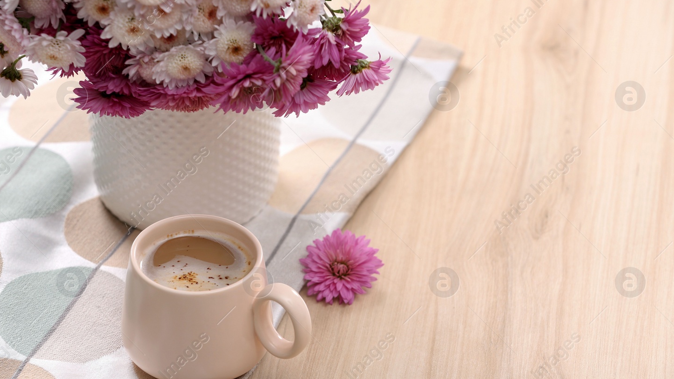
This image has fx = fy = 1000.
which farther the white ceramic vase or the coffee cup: The white ceramic vase
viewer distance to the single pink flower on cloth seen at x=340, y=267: 68.2cm
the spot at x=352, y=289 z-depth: 67.8cm
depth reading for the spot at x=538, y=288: 69.6cm
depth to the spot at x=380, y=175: 78.0cm
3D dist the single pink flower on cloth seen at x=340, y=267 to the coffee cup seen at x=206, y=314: 13.2cm
